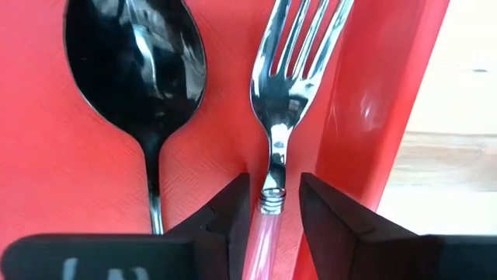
Which would survive longer if the image were gradually cropped from the left: the pale pink fork at <271, 155> or the black spoon at <137, 70>?
the pale pink fork
Which sits closer to the frame's right border: the pale pink fork at <271, 155> or the black spoon at <137, 70>?
the pale pink fork
